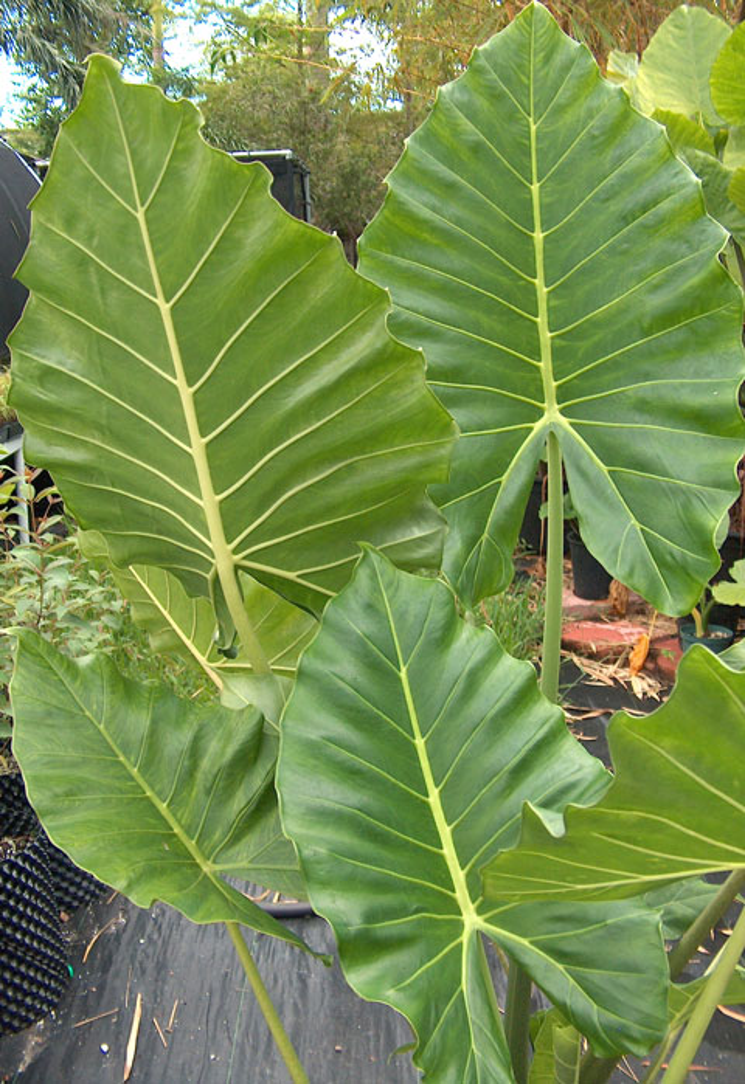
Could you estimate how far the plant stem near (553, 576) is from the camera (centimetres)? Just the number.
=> 145.5
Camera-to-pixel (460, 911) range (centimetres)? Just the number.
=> 117.3
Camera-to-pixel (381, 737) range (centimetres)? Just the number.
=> 115.0
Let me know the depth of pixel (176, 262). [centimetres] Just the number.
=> 111.2
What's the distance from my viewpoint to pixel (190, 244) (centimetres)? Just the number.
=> 110.5
